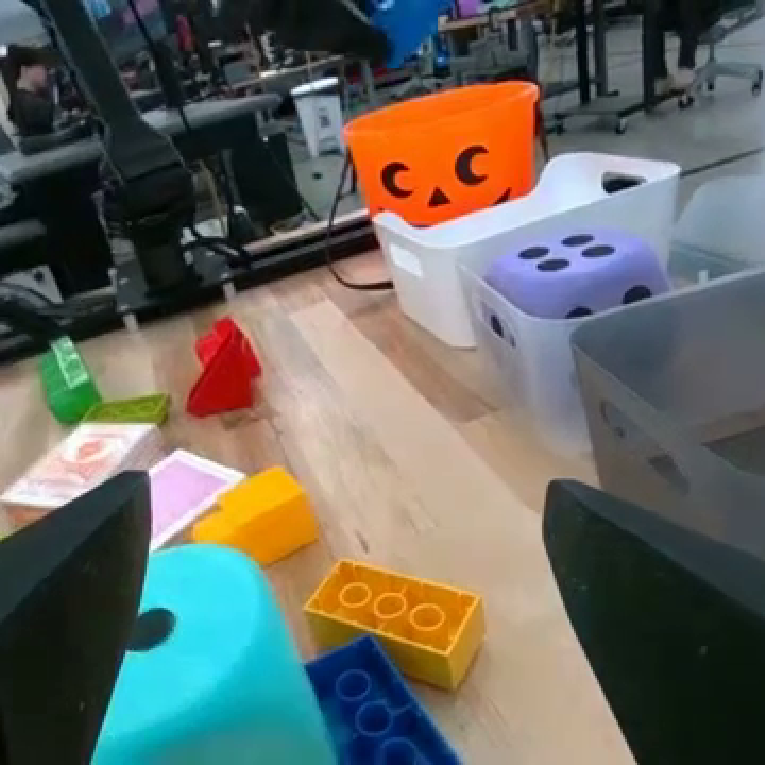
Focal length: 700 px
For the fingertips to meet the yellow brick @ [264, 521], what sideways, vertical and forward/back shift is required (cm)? 2.2 cm to the left, then 12.5 cm down, then 19.9 cm forward
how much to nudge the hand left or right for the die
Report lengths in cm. 14.2 cm to the right
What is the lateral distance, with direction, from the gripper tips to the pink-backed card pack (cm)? 6.8 cm to the left
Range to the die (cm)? 36.4 cm
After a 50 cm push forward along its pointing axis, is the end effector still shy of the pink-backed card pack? no
